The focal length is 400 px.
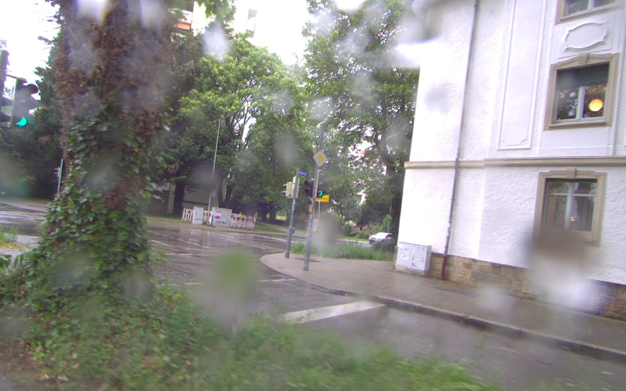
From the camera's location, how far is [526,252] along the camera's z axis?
1150cm

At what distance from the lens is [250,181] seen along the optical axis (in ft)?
113

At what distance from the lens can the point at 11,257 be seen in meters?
7.55

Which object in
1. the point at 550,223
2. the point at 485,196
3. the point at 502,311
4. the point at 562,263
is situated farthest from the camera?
the point at 485,196

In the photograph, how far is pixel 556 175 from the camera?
11216mm

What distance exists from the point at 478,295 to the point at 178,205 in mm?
32626

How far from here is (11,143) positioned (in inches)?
254

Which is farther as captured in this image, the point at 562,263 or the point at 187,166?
the point at 187,166

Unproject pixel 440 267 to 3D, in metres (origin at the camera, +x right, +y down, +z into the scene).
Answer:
(4.27, 2.32, 13.44)

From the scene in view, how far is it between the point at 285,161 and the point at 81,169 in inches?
851

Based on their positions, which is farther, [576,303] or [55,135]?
[55,135]

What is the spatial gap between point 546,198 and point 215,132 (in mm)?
26474

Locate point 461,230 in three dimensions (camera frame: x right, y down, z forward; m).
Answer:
(4.87, 1.11, 13.18)

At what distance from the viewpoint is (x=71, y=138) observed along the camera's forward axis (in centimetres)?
3053

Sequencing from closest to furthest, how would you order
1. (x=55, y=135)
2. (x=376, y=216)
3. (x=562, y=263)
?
(x=562, y=263) → (x=55, y=135) → (x=376, y=216)

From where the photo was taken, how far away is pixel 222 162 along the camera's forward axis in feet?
111

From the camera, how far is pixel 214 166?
32830mm

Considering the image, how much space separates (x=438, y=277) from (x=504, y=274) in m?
2.19

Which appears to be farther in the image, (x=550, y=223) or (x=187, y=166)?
(x=187, y=166)

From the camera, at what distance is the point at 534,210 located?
37.7 feet

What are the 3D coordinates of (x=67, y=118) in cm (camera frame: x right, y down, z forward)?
(-1920, -578, 3055)

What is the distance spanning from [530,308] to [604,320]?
5.37 feet

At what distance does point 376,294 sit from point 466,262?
15.5 feet
